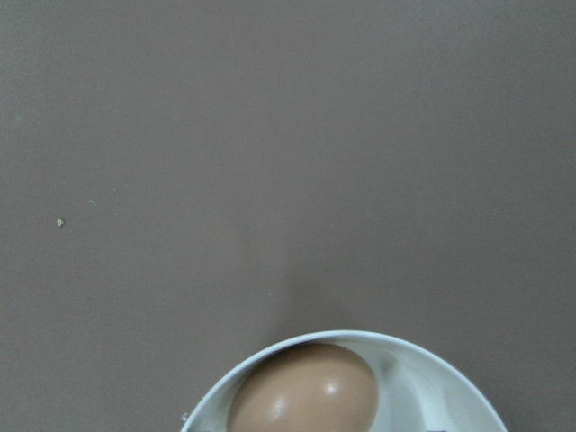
<question>Point to the egg.</question>
<answer>304,391</answer>
